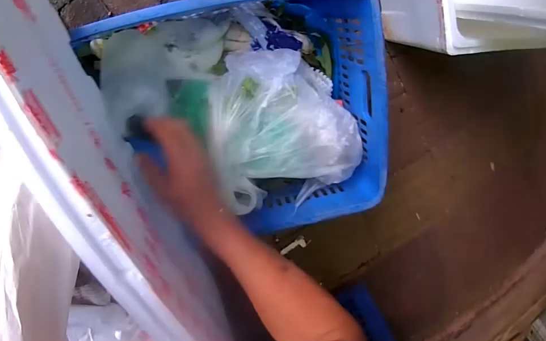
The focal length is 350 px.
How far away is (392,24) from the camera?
0.814 m

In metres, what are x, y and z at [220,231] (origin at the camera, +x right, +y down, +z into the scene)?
(-0.060, 0.070, 0.397)

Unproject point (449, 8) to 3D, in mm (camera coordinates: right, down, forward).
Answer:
(374, -319, 588)

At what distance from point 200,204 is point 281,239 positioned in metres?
0.724

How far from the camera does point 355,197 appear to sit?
2.149 feet

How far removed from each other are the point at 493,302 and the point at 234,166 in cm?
164.5

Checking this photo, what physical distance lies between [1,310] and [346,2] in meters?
0.683

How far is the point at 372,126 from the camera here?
62.8 cm

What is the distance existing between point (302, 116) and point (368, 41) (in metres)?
0.179

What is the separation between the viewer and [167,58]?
25.59 inches

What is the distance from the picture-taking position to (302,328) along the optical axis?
0.387 m

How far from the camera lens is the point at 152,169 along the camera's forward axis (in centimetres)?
40.2

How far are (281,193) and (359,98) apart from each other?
9.59 inches

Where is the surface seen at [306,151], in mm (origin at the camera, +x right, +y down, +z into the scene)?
(60, -34, 614)

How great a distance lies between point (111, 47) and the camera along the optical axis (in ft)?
1.831

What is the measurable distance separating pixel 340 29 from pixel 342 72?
90 mm

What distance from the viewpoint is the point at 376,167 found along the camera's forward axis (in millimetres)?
640

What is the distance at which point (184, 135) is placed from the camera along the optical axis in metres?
0.411
